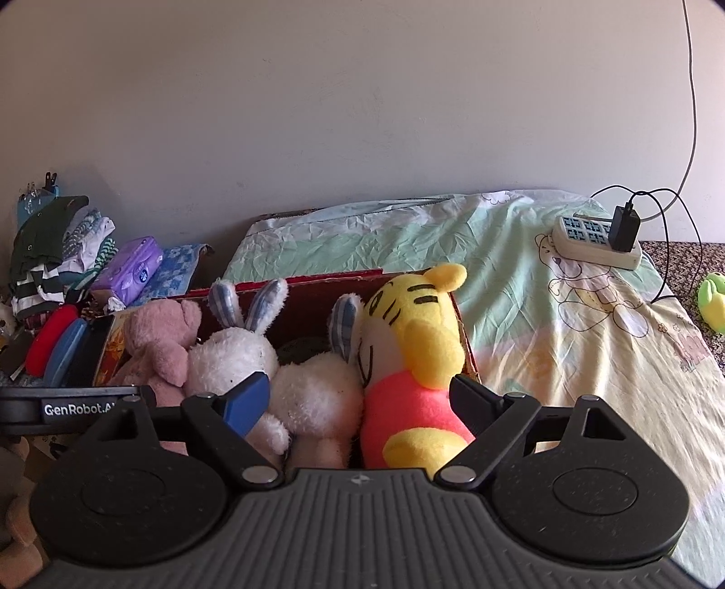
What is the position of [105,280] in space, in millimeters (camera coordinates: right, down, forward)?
(-482, -26, 503)

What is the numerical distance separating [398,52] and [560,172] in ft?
1.40

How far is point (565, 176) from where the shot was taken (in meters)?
0.62

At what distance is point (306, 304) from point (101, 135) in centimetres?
71.4

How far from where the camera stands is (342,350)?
250 millimetres

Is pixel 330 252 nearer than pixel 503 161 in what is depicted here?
Yes

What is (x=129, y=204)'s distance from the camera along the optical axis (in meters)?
0.67

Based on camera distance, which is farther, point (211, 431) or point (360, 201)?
point (360, 201)

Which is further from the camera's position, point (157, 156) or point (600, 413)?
point (157, 156)

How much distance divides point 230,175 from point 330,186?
217mm

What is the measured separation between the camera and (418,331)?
0.20m

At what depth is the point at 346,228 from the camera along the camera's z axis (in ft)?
2.00

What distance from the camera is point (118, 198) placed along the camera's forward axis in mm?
662

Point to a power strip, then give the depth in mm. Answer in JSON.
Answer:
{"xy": [594, 240], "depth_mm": 464}

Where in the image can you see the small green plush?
[712, 301]

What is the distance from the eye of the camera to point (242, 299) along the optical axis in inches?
11.63

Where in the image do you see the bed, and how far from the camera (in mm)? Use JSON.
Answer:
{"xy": [521, 290], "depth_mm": 443}

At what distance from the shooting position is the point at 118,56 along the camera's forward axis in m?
0.43

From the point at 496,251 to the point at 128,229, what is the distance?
2.819 ft

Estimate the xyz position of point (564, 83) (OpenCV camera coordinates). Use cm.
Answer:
(40.5, -41.9, 48.5)
